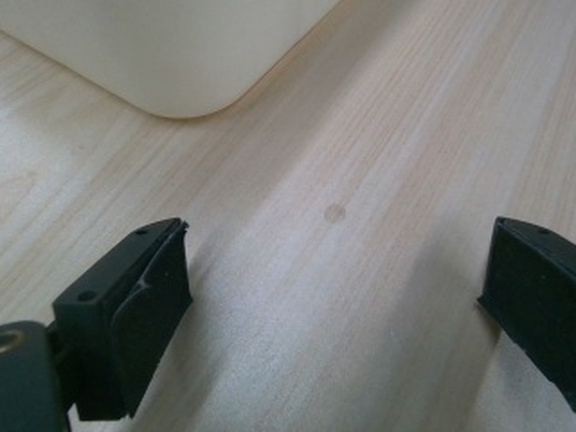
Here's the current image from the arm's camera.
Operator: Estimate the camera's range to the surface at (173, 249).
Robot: 0.09 meters or so.
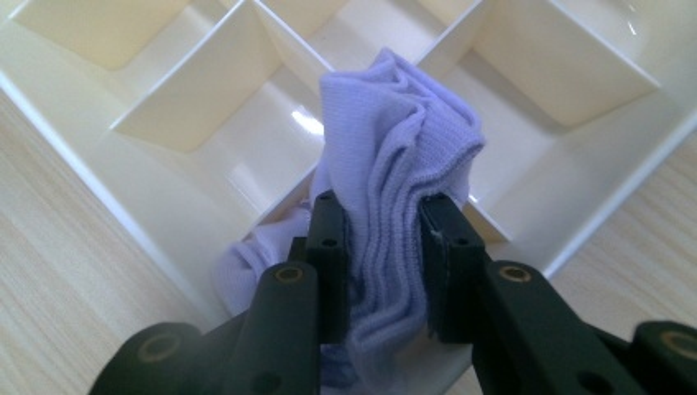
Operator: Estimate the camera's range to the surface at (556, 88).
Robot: 0.14 meters or so.
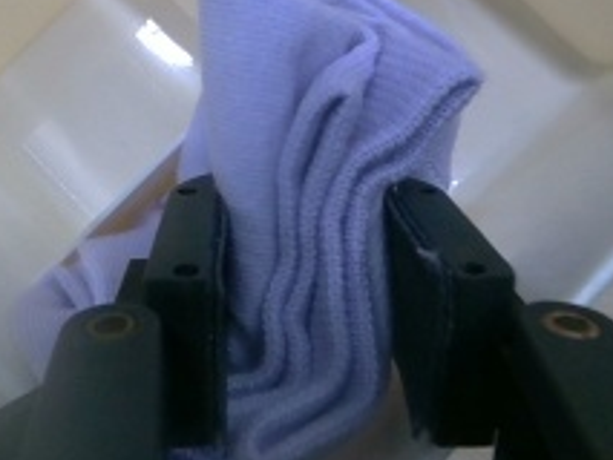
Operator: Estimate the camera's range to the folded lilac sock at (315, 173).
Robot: 0.09 meters or so.
